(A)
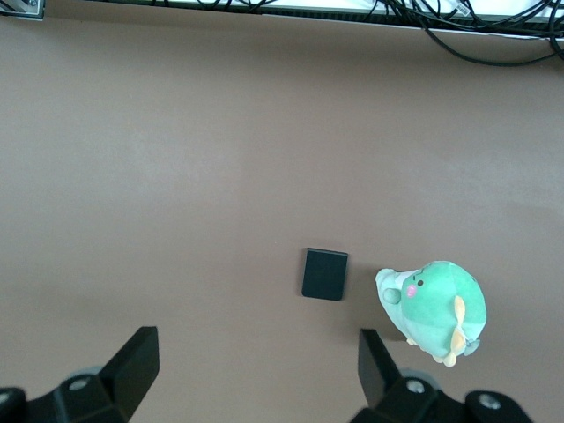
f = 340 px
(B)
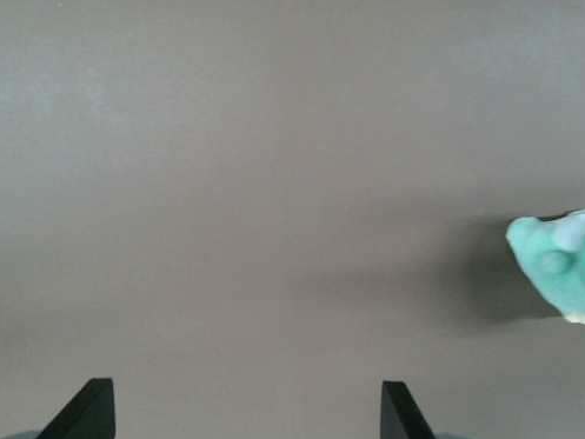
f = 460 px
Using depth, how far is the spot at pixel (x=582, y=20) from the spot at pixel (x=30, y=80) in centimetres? 59.0 cm
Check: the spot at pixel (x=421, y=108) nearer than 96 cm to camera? Yes
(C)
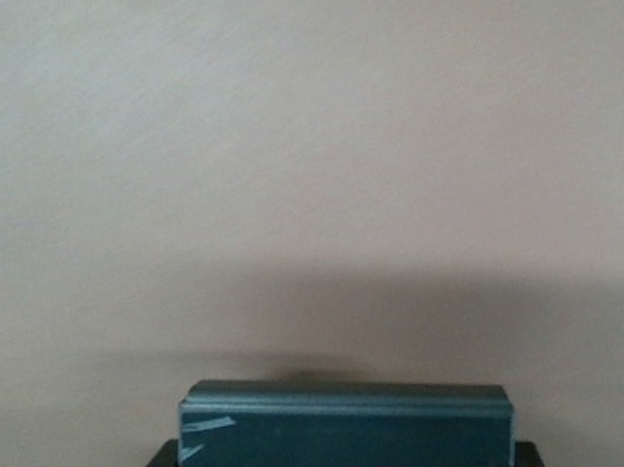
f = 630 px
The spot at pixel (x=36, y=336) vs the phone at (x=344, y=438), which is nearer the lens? The phone at (x=344, y=438)
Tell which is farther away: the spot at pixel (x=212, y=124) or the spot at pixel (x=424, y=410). The spot at pixel (x=212, y=124)
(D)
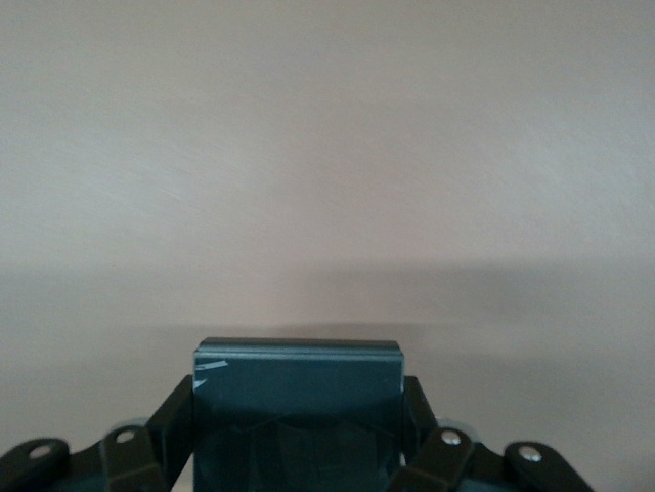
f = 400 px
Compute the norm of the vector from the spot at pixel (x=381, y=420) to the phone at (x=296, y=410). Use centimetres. 3.1 cm
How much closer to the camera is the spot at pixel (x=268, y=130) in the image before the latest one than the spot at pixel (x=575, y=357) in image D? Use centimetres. 3.4 cm
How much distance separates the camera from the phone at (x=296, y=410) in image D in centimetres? 14.0 cm
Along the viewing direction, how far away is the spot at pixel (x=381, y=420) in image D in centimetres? 14.1 cm
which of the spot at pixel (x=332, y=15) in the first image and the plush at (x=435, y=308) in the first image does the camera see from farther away The spot at pixel (x=332, y=15) in the first image
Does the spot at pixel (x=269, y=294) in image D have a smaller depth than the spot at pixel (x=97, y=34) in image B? Yes
